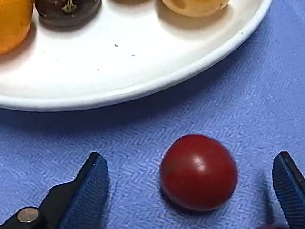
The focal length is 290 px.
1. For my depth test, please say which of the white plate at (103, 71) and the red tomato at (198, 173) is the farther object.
It's the white plate.
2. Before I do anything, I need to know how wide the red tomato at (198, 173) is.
3.1 cm, roughly.
